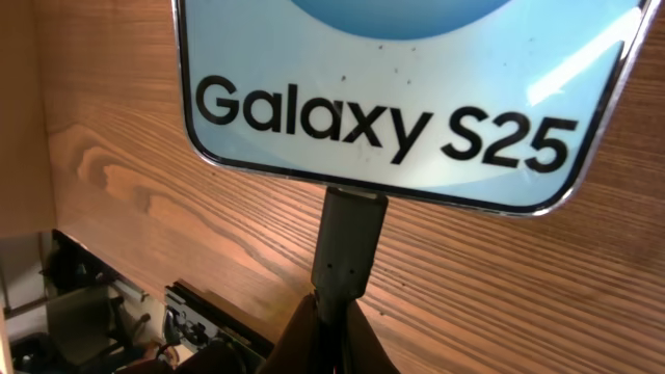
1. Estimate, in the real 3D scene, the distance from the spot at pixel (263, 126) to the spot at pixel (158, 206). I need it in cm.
Approx. 47.2 centimetres.
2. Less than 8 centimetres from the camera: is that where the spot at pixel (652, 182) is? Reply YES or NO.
NO.
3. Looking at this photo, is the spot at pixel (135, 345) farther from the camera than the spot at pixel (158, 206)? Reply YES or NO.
YES.
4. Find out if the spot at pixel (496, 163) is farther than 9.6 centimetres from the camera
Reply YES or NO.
NO.
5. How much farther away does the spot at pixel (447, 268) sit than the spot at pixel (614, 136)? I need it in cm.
Approx. 6.9 centimetres.
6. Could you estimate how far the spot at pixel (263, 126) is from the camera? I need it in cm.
Approx. 6.4 centimetres.
